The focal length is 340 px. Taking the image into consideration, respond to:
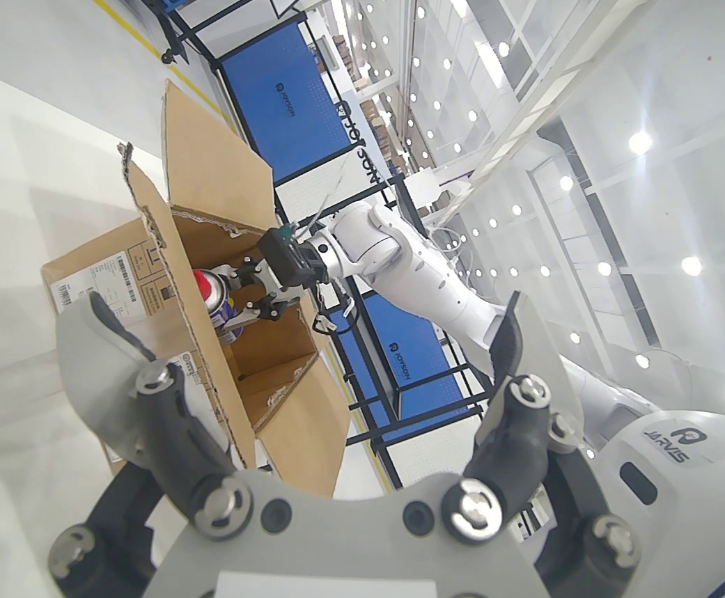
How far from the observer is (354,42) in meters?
4.937

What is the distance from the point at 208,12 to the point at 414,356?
3.766 m

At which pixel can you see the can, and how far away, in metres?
(219, 299), 0.390 metres

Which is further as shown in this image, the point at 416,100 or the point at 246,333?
the point at 416,100

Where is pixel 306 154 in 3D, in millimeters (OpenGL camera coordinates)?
(-563, 1466, -3280)

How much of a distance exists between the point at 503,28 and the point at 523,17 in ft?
0.877

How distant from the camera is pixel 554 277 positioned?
218.45 inches

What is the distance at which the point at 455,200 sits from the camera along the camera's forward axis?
231.02 inches

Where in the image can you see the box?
[215, 255]

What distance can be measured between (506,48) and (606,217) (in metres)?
2.700

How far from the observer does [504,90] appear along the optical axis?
4.539 metres

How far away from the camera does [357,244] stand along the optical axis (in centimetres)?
49.3

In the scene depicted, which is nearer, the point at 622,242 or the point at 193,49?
the point at 193,49

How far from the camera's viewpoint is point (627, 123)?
383.5cm

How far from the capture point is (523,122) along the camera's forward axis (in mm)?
4432

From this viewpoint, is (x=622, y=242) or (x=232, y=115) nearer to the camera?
(x=232, y=115)

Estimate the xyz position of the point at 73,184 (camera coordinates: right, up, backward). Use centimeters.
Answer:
(-36.8, 14.5, -38.7)

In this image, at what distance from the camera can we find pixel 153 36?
220.2 centimetres

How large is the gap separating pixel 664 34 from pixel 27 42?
197.17 inches
